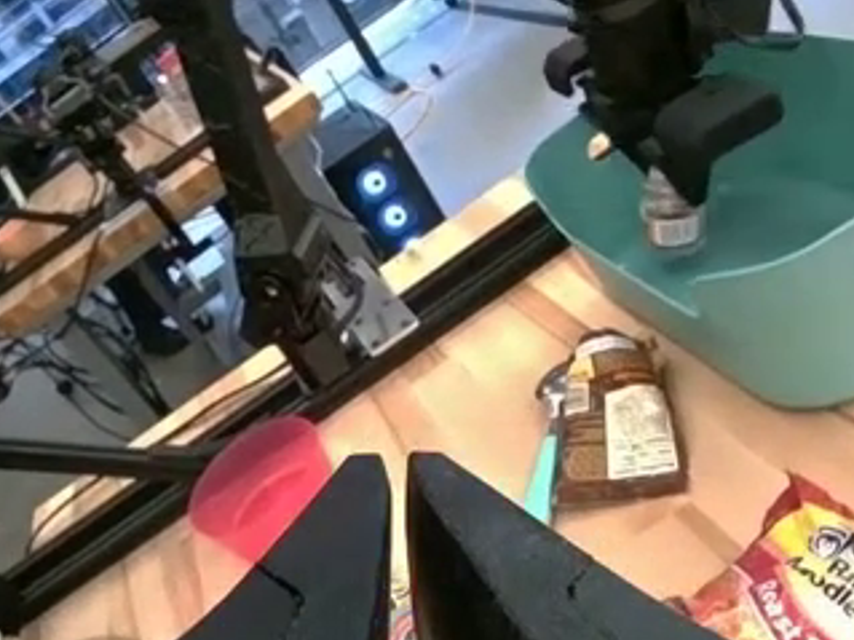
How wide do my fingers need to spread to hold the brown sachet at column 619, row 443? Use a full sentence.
Width-wise, the brown sachet at column 619, row 443 comes in at 66 mm.
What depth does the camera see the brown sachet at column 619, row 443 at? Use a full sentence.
The depth at the brown sachet at column 619, row 443 is 523 mm.
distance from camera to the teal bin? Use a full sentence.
The photo places the teal bin at a depth of 419 mm.
